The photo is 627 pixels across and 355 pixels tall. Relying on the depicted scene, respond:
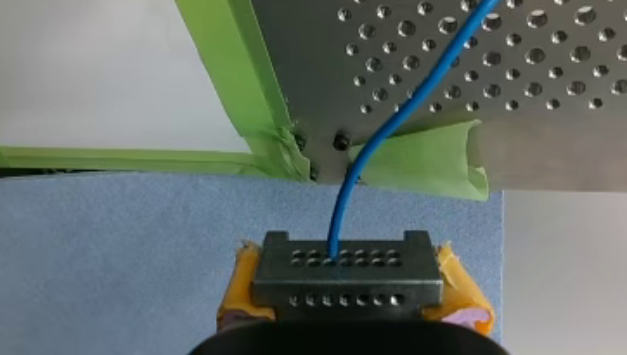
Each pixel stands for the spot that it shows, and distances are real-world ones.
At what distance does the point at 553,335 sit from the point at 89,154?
20.46 inches

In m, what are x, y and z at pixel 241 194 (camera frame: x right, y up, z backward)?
(-0.059, -0.014, -0.430)

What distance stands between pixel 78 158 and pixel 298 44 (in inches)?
9.65

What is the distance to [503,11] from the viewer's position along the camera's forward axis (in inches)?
9.59

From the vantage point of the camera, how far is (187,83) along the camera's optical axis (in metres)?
0.34

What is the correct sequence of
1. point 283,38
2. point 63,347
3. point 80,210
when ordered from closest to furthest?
point 283,38 → point 80,210 → point 63,347

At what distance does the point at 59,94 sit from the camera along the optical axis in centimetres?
38.4

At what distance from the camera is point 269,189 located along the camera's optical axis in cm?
42.1

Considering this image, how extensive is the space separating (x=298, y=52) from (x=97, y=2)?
0.12 metres

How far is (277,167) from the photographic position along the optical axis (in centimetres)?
37.6

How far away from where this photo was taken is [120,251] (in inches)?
19.32

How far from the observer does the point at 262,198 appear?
16.84 inches

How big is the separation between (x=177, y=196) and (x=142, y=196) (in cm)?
3.1

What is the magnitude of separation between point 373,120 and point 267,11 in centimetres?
8.8

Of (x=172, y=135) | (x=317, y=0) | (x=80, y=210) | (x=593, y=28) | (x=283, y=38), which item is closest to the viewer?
(x=593, y=28)

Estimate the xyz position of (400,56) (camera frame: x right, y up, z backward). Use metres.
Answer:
(0.046, 0.064, -0.276)

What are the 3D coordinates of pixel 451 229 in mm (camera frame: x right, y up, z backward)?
(111, -42, -416)

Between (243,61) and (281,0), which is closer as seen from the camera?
(281,0)

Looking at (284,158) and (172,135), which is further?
(172,135)

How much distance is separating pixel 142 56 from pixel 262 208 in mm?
158

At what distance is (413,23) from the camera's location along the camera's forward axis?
261 mm

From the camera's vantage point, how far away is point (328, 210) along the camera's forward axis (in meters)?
0.42

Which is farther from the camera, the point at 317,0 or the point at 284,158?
the point at 284,158
